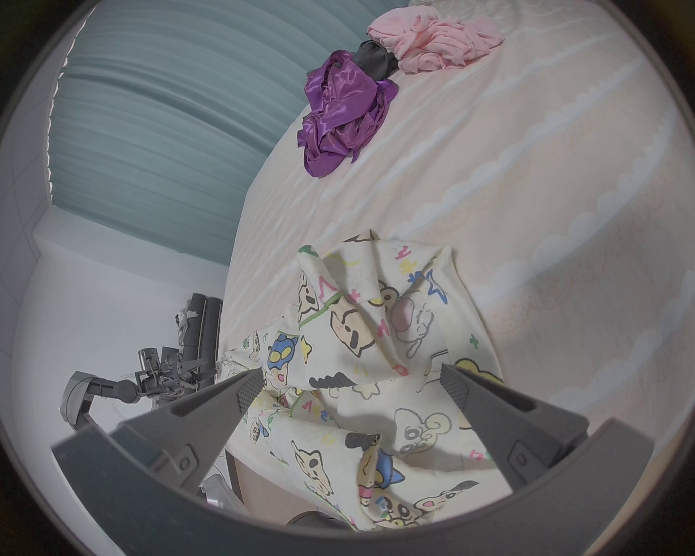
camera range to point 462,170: 125 millimetres
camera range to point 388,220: 171 millimetres
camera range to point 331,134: 230 millimetres
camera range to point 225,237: 1866 millimetres
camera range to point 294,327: 202 millimetres
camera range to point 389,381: 124 millimetres
